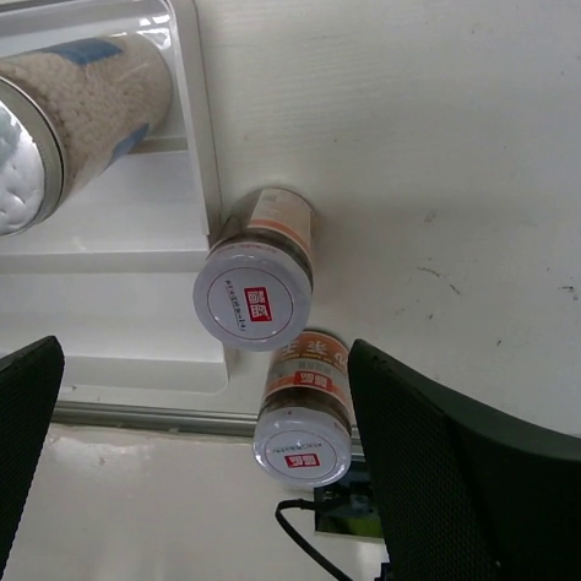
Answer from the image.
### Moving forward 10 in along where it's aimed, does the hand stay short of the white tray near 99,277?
no

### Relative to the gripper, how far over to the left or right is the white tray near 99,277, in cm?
Around 9.1 cm to the left.

